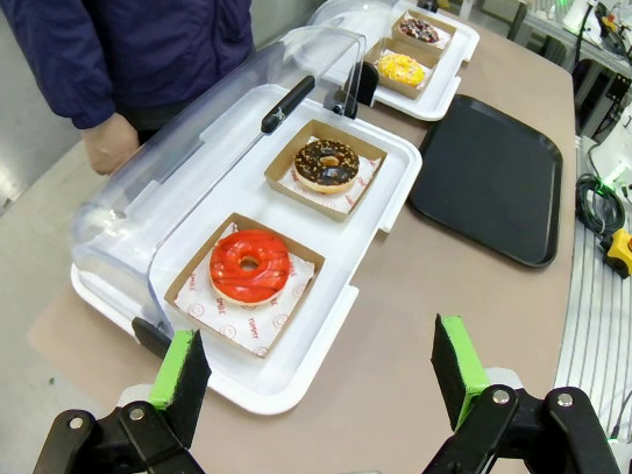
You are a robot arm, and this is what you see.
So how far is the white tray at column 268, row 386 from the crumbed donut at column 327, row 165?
about 306 mm
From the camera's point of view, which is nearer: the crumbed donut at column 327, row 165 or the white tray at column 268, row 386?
the white tray
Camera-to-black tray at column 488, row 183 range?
about 638 mm
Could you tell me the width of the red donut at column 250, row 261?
about 90 mm
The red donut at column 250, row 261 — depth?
about 479 mm
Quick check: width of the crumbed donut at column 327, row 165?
about 88 mm
